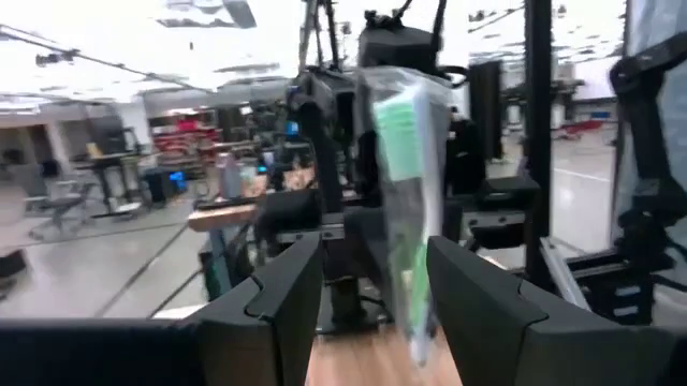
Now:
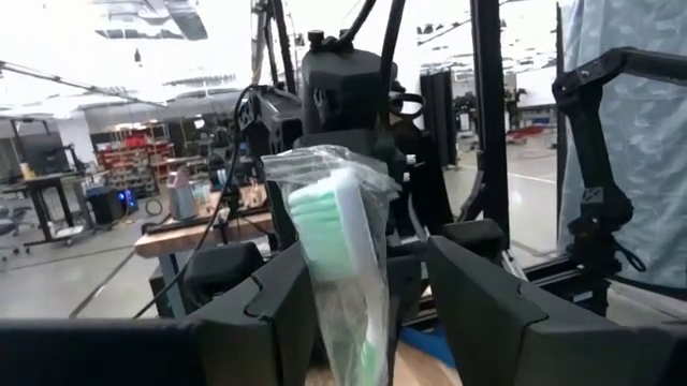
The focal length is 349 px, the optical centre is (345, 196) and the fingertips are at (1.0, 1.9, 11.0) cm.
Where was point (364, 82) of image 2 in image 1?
[415, 51]
